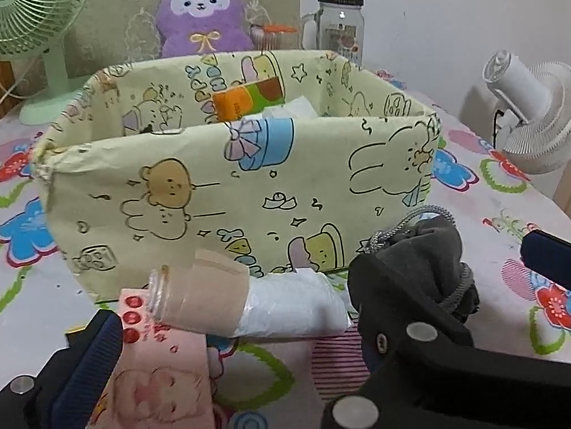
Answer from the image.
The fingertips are 48 mm off the table.
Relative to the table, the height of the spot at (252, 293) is 38 mm.
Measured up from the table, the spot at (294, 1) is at 120 mm.
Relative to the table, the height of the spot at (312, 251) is 28 mm.
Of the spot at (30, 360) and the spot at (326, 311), the spot at (30, 360) is lower.
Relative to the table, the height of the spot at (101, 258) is 42 mm.
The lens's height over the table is 158 mm.
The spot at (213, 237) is 47 mm above the table.
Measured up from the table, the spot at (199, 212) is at 64 mm.
